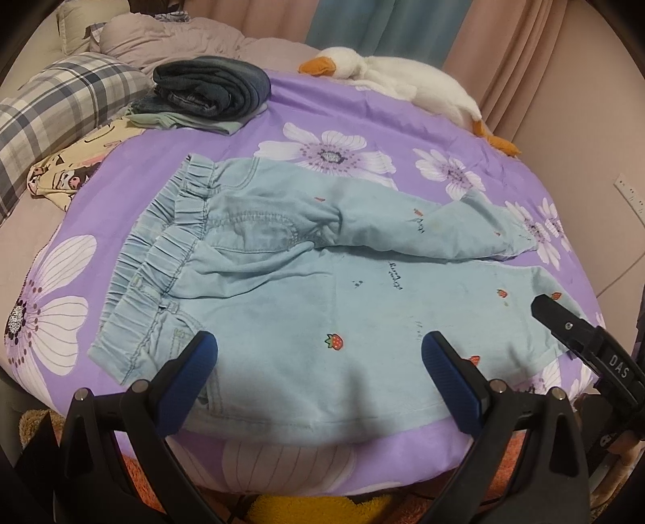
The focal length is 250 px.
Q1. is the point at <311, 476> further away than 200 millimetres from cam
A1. no

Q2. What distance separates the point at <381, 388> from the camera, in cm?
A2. I'd say 16.5 centimetres.

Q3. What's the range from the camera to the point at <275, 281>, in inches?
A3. 7.8 inches from the camera.

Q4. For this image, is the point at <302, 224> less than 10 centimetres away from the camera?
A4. no

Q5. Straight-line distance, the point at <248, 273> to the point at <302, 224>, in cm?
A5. It comes to 6.1 centimetres.

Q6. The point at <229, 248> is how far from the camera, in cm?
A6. Depth: 18.7 centimetres.

